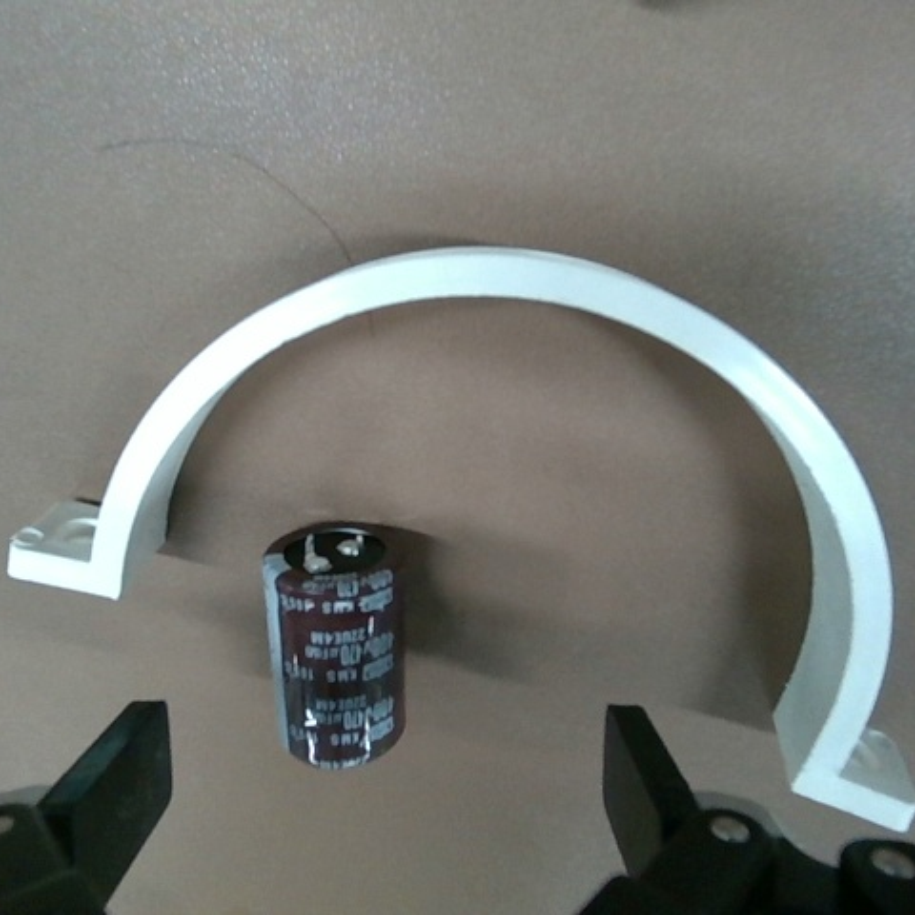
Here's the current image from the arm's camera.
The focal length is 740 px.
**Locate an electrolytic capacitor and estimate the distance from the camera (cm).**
<334, 647>, 15.0 cm

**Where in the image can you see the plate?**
not in this picture

